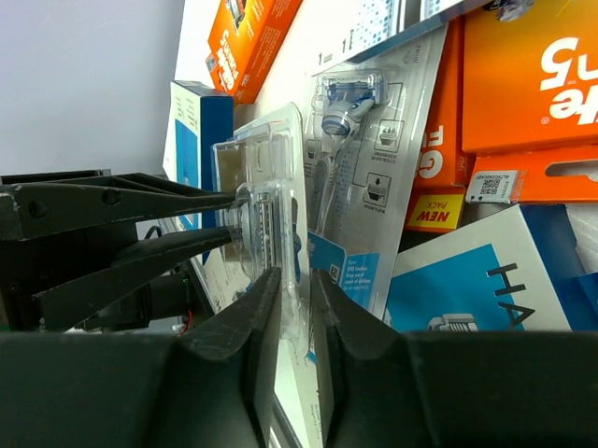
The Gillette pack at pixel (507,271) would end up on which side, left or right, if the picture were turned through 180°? left
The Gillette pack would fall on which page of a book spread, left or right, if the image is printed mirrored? left
